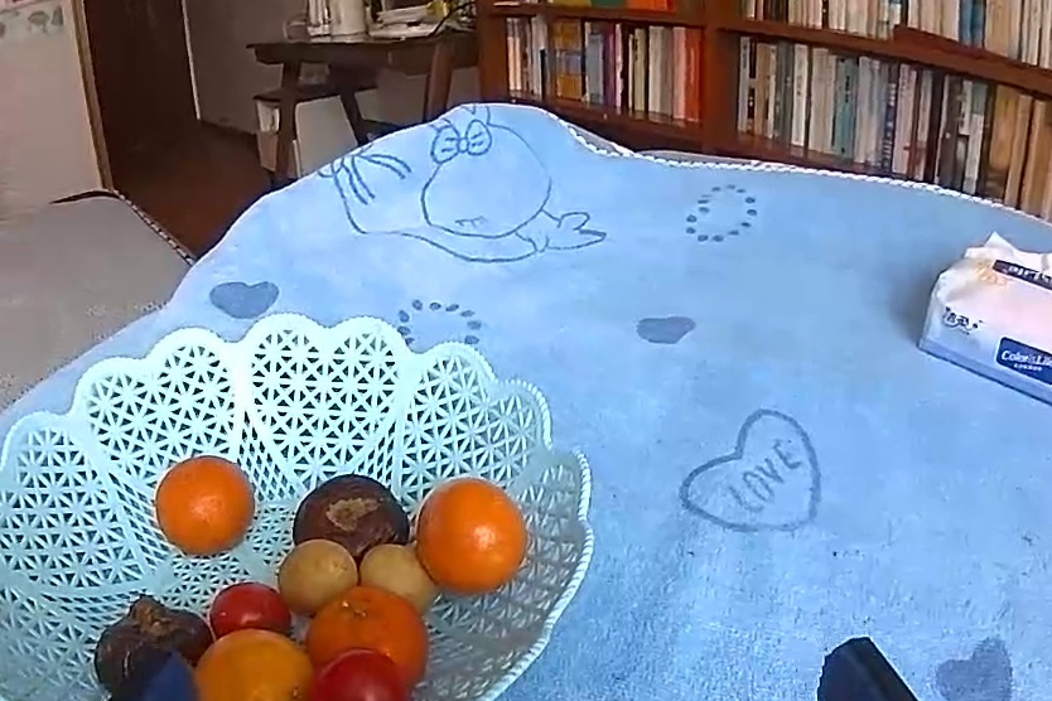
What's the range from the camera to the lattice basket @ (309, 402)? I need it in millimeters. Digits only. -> 326
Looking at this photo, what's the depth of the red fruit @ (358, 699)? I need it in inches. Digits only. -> 7.6
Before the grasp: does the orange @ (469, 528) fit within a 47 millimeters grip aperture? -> yes
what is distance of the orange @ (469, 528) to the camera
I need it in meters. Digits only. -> 0.242
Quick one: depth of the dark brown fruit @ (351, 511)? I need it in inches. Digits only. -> 10.9
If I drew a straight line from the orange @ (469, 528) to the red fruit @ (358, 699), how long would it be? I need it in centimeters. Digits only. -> 6.8
